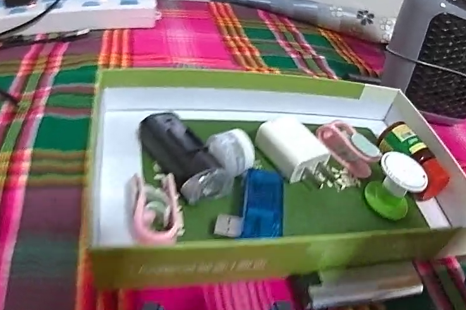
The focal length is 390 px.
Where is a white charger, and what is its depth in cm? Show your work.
Location: (287, 148)
Edges: (269, 121), (313, 170)
Span in the image = √((313 - 269)² + (170 - 121)²) = 66 px
Real span ≈ 4.3 cm
Distance from the camera = focal length · real span / span in the image = 390 · 4.3 / 66 = 25.4 cm
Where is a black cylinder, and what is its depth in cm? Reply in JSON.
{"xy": [177, 150], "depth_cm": 21.7}
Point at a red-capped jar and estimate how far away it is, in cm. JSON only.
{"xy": [420, 160], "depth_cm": 23.9}
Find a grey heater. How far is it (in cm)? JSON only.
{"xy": [448, 59], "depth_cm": 27.9}
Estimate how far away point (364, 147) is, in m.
0.246
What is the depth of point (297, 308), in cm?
18.6
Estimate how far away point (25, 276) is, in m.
0.175
